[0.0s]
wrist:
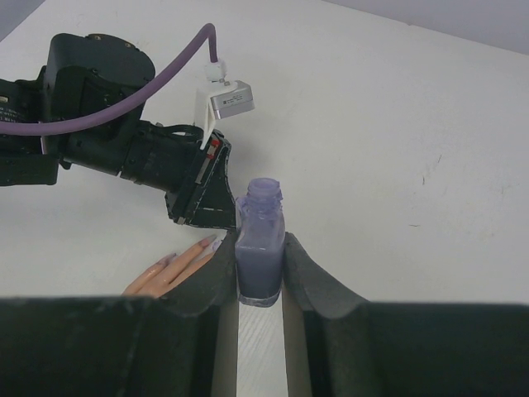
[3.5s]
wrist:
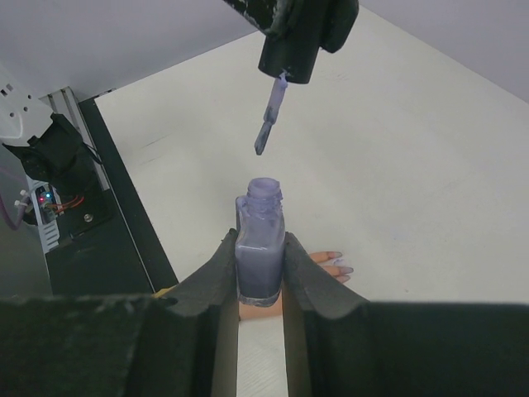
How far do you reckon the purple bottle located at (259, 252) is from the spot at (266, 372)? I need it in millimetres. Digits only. 330
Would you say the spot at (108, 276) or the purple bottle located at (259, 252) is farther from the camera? spot at (108, 276)
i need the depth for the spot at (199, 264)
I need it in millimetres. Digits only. 475
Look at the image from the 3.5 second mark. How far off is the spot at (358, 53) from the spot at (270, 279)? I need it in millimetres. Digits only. 738
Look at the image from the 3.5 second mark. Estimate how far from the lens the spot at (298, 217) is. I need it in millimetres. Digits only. 504
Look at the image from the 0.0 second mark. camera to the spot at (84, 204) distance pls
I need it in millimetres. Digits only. 466
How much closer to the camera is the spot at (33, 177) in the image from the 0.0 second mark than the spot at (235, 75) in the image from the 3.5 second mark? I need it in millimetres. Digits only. 438
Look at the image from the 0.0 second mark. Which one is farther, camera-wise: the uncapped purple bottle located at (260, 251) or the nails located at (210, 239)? nails
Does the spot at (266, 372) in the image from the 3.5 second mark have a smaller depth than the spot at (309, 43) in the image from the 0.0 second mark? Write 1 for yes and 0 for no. 1
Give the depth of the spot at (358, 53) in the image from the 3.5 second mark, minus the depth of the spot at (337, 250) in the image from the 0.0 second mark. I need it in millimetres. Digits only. 321
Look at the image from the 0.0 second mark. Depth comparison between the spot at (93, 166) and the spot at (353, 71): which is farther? spot at (353, 71)
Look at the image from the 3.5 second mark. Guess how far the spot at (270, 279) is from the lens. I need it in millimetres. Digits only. 123
